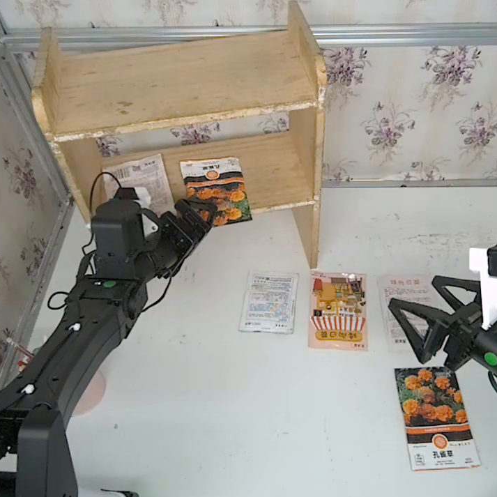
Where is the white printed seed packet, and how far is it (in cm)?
(271, 297), 102.7 cm
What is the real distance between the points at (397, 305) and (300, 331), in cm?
41.2
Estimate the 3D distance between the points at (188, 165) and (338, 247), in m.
0.37
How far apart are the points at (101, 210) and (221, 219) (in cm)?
24.5
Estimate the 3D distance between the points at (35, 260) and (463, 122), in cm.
100.5
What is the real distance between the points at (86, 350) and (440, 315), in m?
0.38
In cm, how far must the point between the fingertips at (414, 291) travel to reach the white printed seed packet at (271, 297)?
43.3
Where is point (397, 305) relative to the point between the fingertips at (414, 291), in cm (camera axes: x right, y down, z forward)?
-3.0, 1.2, -4.2
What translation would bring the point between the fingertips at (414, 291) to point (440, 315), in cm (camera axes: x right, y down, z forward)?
0.5, 1.5, -9.6
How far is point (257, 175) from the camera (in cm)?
95.9
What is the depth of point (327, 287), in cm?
104.0
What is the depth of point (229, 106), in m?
0.74
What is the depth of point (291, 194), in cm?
92.3
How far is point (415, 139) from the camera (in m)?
1.19
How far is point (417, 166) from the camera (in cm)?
125.1
